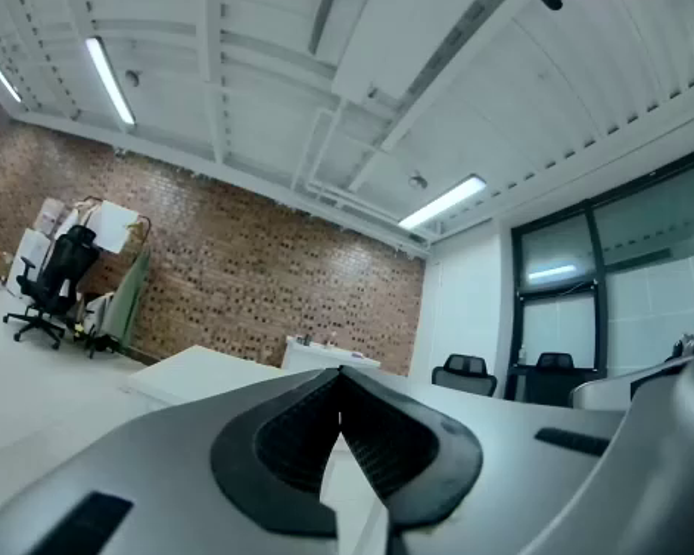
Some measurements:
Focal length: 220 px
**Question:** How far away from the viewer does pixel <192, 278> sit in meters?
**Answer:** It's about 2.25 m away.

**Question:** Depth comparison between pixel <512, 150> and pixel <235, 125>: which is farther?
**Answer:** I think pixel <235, 125>.

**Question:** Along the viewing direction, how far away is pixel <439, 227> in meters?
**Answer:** Close to 3.20 m.

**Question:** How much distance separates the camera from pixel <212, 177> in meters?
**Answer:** It's about 2.49 m away.

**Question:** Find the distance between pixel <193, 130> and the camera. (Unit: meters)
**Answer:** 2.18 m.

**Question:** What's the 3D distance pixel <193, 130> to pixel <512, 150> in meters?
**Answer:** Somewhere around 3.74 m.

